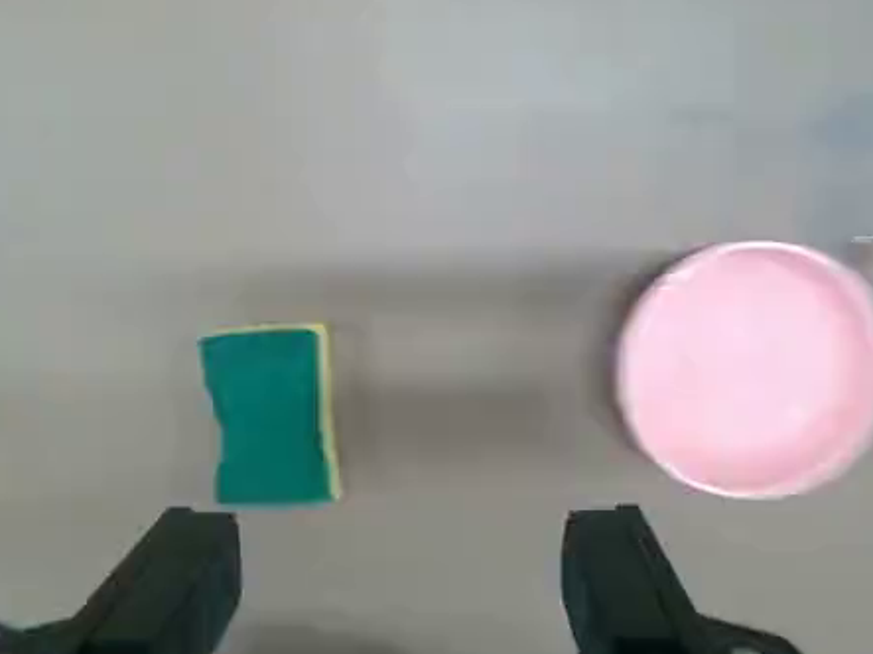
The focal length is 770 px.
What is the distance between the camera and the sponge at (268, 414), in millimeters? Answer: 435 mm
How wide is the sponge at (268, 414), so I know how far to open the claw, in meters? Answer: 0.067 m
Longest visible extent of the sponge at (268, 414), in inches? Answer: 4.1 in
